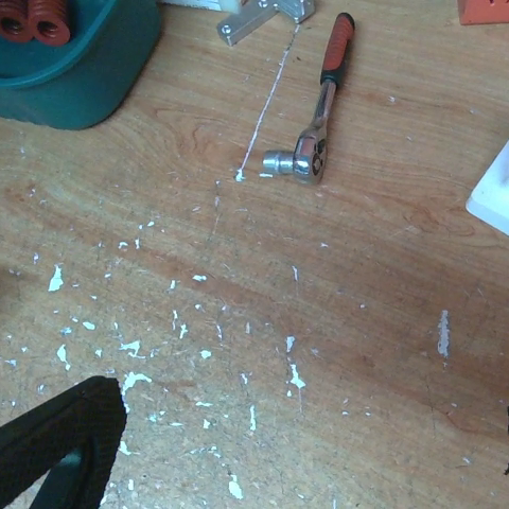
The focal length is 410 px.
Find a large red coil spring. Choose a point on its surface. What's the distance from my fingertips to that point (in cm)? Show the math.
Where the fingertips would meet: pixel (316, 394), depth ≈ 9.6 cm
Large red coil spring: pixel (48, 16), depth ≈ 33.5 cm
Forward = object depth - fingertip depth = 33.5 - 9.6 = 23.9 cm
Right of the fingertips ≈ -21.8 cm
Down from the fingertips ≈ -22.7 cm
Straight-line distance = √(forward² + right² + down²) = √(23.9² + (-21.8)² + (-22.7)²) = 39.5 cm
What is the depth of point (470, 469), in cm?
21.3
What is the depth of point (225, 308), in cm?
25.8
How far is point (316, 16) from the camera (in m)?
0.344
